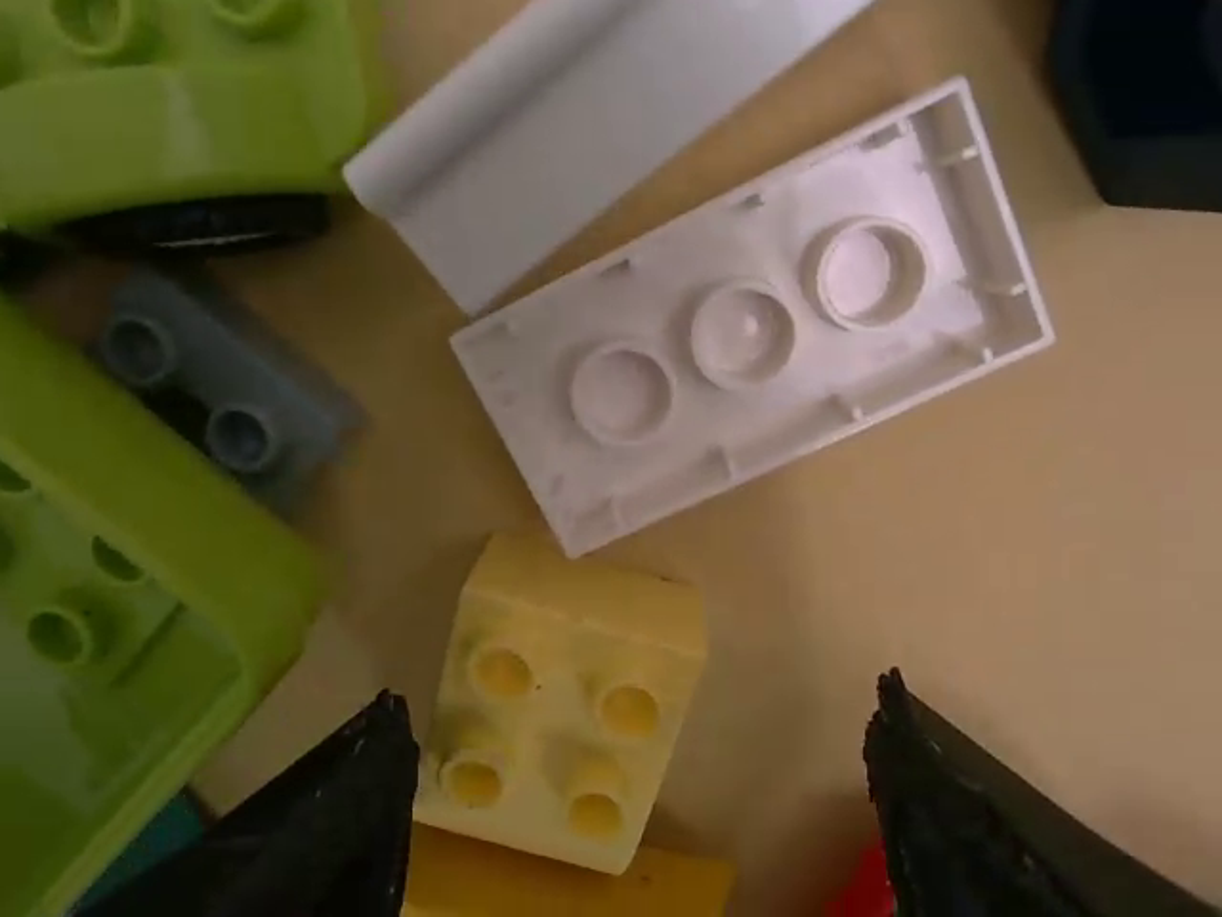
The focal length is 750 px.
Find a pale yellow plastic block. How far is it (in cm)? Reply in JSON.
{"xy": [575, 660], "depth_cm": 9.6}
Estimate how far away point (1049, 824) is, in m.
0.064
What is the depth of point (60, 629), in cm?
9.5
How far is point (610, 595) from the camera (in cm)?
10.2
